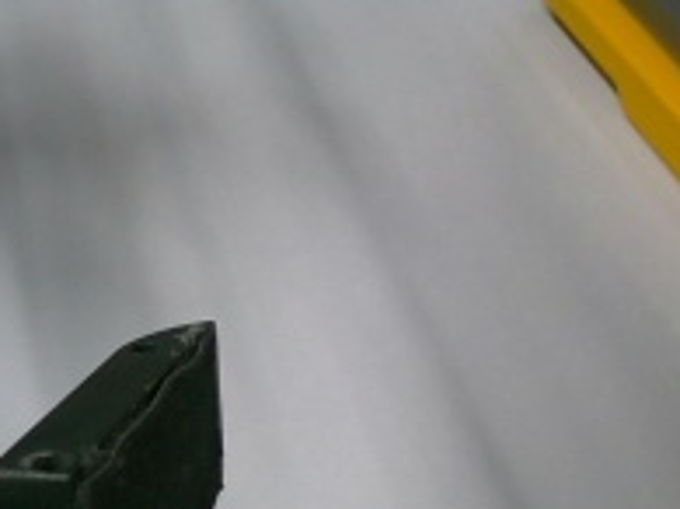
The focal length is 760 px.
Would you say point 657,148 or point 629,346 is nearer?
point 629,346

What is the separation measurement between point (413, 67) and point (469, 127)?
0.042 metres

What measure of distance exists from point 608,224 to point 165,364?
0.700ft

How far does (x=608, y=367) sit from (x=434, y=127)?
0.120 meters

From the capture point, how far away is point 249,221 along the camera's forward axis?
11.27 inches

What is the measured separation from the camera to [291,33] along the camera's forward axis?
0.343m

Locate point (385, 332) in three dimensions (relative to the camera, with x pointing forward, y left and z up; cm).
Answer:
(25.1, -1.6, -2.6)

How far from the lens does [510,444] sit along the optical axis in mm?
222

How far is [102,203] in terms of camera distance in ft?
0.982

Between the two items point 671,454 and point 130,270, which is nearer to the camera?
point 671,454

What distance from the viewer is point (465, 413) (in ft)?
0.754

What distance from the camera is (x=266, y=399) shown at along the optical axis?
243mm

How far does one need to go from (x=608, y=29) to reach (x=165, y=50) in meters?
0.187

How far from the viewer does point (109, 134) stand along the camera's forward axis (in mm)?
321

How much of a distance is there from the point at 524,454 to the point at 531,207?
0.095 metres

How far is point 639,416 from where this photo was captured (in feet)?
0.723

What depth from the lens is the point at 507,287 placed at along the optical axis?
25.4 cm

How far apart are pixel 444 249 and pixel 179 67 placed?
0.148 metres

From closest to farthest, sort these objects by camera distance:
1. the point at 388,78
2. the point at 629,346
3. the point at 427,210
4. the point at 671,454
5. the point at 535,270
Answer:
the point at 671,454 < the point at 629,346 < the point at 535,270 < the point at 427,210 < the point at 388,78

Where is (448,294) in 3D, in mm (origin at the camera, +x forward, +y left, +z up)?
(256, -37, -14)

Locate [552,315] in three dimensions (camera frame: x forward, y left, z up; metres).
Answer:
(0.245, -0.071, -0.020)

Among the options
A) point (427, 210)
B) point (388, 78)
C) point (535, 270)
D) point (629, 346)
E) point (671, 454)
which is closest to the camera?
point (671, 454)

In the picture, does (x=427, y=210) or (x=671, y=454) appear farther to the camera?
(x=427, y=210)
